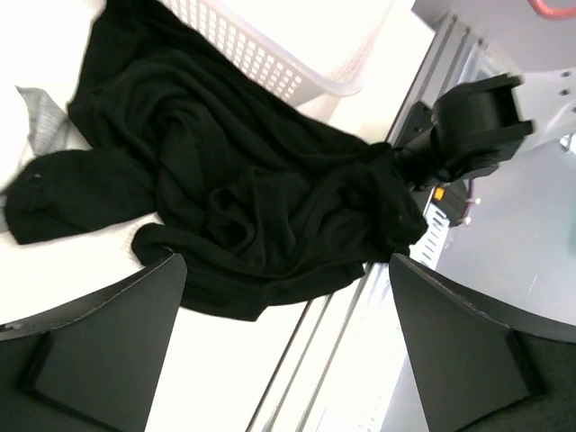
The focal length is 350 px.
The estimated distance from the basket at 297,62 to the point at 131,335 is 267 millimetres.
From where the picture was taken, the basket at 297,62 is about 301 millimetres away.
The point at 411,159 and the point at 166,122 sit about 268 millimetres from each other.
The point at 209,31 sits 335 millimetres from the camera.
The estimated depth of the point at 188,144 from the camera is 304 millimetres.
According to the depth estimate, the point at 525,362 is 65 millimetres from the camera.
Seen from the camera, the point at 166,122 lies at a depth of 304 millimetres.
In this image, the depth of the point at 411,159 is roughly 405 millimetres.
